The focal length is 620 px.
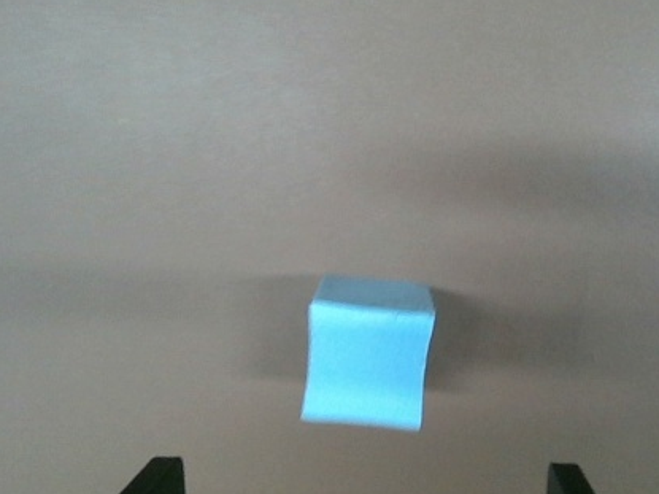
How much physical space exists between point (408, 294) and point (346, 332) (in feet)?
0.153

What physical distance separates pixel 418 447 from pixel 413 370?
3.61 inches

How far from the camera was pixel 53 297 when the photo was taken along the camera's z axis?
1.195 ft

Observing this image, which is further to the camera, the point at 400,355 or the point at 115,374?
the point at 115,374

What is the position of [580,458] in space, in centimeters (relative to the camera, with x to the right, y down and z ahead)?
(15.2, 12.8, 35.3)

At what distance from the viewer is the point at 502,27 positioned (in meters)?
0.316

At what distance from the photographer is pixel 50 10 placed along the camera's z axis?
13.25 inches

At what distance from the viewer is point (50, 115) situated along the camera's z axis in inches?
13.63

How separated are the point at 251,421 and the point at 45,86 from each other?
0.214m

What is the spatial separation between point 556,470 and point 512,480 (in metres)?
0.246

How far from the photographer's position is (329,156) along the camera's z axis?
1.103 ft

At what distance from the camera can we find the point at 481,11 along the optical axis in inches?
12.43

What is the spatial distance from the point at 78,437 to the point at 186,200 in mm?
157

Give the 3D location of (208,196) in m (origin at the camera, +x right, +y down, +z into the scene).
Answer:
(-0.064, -0.027, 0.346)

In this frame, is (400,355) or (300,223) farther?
(300,223)

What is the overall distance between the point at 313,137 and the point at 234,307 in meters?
0.105

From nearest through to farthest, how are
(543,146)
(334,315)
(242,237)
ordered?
(334,315)
(543,146)
(242,237)

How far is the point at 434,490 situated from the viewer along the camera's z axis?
365 millimetres

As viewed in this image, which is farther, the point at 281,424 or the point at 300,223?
the point at 281,424

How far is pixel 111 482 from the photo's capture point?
38.2 centimetres

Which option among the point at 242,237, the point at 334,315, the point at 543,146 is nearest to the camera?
the point at 334,315

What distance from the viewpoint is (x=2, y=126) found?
350 mm

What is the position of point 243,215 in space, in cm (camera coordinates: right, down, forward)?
(-4.6, -1.7, 34.6)
